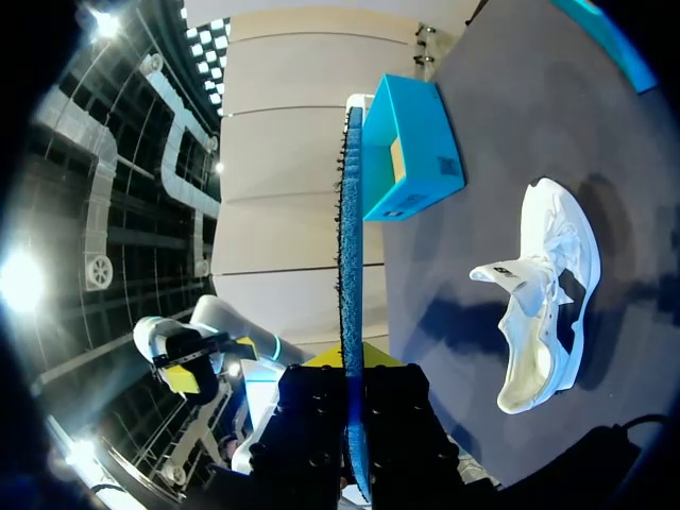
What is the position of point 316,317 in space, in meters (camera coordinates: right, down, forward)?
(-0.327, 0.465, 1.813)

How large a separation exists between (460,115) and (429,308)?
19.95 inches

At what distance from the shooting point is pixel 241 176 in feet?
5.426

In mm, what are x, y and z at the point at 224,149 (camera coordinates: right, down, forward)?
(-1145, -984, 1541)

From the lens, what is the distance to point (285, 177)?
5.690 ft

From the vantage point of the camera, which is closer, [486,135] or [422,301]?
[486,135]

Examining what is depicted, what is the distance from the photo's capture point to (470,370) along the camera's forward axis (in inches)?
16.16

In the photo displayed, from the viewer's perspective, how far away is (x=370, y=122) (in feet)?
1.954

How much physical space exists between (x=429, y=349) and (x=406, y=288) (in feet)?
0.772

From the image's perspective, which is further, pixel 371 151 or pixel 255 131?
pixel 255 131

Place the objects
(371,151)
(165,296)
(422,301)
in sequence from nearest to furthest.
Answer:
1. (422,301)
2. (371,151)
3. (165,296)

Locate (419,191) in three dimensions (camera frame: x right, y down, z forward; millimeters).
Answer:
(137, -150, 452)

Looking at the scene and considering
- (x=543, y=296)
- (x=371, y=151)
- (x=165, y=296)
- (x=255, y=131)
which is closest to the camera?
(x=543, y=296)

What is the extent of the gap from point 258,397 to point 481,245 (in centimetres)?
217.0

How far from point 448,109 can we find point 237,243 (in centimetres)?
166.7

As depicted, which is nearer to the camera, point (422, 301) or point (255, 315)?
point (422, 301)

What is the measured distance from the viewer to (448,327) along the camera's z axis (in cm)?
50.3

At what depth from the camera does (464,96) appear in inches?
13.15

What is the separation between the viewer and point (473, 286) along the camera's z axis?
0.414 metres

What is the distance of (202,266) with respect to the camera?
4.935m

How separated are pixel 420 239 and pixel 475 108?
0.399 meters

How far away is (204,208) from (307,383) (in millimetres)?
6333

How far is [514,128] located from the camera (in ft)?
0.801
